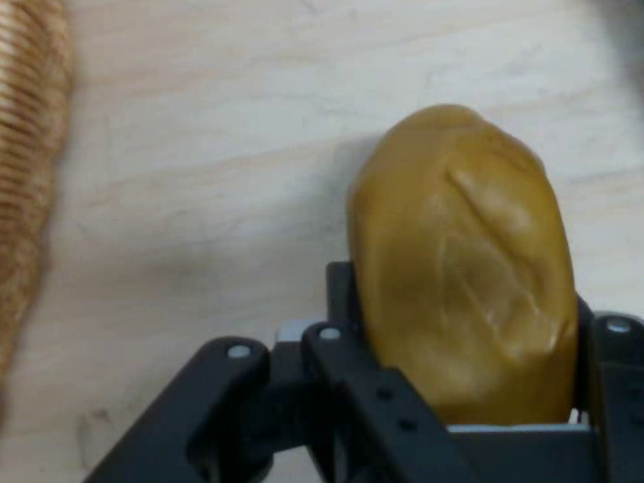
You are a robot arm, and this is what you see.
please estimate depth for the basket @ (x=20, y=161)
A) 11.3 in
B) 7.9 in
B
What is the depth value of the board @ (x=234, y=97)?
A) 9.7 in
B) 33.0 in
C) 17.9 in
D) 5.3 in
A
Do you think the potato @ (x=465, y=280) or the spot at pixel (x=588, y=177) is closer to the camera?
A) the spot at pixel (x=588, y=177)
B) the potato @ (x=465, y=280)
B
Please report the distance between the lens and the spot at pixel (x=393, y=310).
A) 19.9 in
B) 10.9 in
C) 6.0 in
C
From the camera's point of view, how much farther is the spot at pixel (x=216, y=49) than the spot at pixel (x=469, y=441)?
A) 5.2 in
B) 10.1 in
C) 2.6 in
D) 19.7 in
A
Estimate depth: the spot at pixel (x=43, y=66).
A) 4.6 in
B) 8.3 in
B
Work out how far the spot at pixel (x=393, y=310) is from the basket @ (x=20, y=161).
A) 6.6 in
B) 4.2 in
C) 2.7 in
B
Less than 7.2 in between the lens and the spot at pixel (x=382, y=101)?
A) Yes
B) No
B
